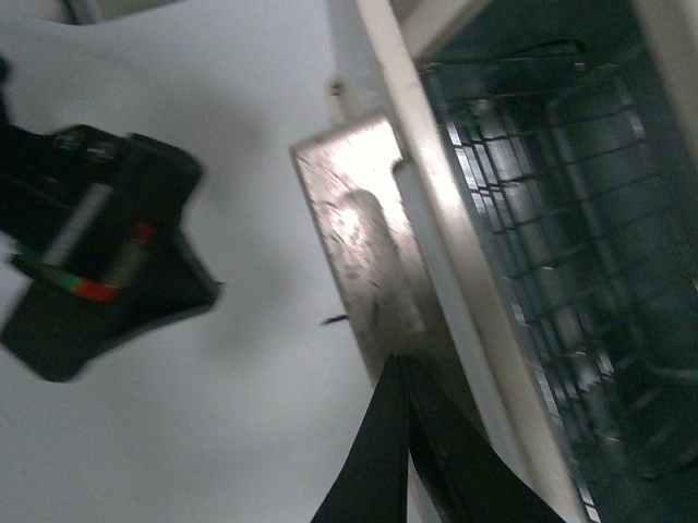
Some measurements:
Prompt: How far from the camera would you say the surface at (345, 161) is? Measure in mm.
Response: Close to 101 millimeters.

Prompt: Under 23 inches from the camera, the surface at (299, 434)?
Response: yep

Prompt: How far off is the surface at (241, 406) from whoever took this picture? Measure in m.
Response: Approximately 0.24 meters.

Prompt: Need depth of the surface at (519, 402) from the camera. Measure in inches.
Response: About 4 inches.

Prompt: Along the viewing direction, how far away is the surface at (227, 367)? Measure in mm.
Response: It's 241 millimeters away.

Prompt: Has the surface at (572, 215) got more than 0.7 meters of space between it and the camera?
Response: nope

